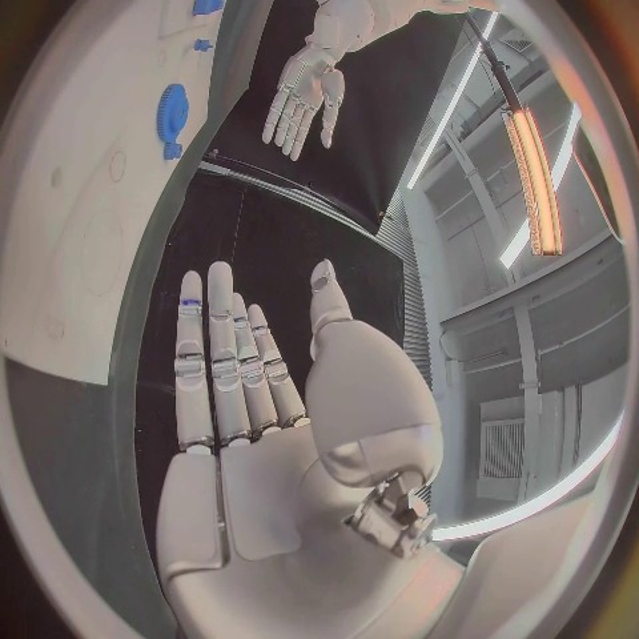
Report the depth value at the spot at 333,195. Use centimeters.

Approximately 99.9 cm.

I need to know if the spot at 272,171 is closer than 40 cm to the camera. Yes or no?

No

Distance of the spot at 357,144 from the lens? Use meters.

Close to 0.776 m.

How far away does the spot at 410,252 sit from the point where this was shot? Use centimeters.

164.3 cm.

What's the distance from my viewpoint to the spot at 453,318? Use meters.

Approximately 1.588 m.

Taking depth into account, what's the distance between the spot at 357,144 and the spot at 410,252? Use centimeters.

roughly 117.8 cm

